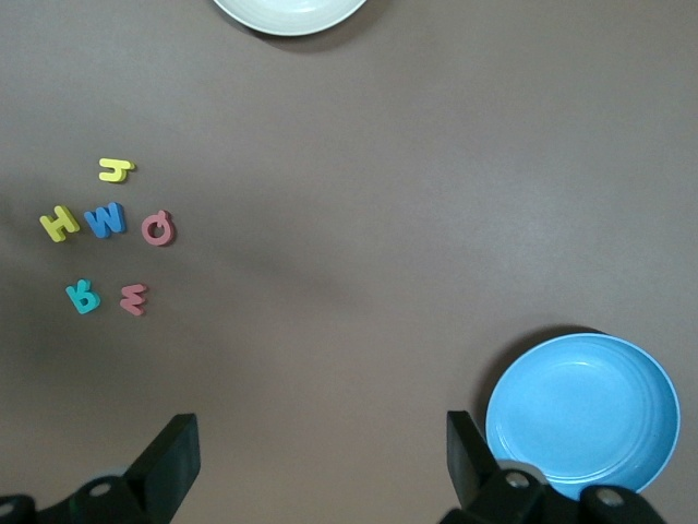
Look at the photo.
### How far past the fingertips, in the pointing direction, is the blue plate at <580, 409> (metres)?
Approximately 0.275 m

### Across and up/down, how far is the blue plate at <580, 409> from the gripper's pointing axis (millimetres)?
Right 263 mm, down 132 mm

